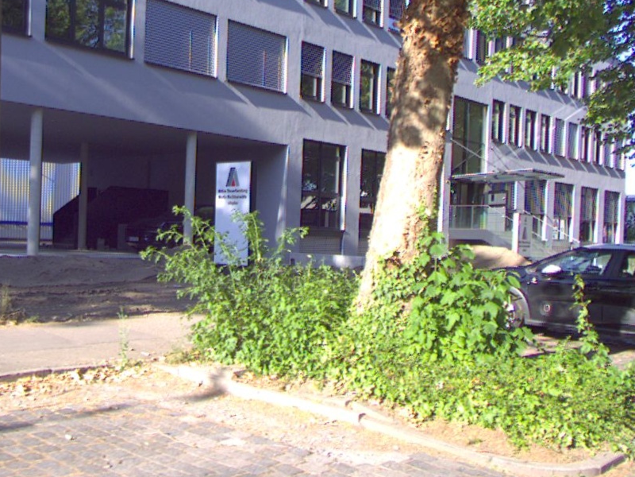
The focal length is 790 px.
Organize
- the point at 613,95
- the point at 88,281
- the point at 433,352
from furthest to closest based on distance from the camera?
the point at 613,95 > the point at 88,281 > the point at 433,352

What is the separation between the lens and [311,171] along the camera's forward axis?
104 feet

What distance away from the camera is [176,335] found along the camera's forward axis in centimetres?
938

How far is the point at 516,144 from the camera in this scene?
135 ft

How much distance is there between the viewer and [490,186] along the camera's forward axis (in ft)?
129

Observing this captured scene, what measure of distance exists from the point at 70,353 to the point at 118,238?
2370 cm

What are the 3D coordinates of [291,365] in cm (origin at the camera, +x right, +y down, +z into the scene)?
(-24, 109, 715)

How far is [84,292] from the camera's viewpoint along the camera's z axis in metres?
13.0

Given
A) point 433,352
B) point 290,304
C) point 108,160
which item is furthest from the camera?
point 108,160

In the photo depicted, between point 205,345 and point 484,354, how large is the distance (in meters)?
2.66

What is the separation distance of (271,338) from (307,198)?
21.4 m

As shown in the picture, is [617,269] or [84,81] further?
[84,81]

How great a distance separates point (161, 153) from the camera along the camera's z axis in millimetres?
31245

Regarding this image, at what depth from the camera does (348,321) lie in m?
7.39

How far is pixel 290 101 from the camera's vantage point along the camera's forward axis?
2733 centimetres

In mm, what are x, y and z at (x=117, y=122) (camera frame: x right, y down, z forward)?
(-5901, -3370, 22923)

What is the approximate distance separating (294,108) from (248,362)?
68.7 feet

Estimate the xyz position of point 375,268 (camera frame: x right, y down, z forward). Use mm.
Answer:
(490, 262, 7452)

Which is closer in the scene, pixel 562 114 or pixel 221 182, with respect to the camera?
pixel 221 182

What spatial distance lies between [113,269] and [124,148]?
51.8ft

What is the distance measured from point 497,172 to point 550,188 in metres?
8.65

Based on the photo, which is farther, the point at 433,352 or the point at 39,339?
the point at 39,339

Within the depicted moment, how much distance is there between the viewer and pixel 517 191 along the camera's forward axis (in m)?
41.6
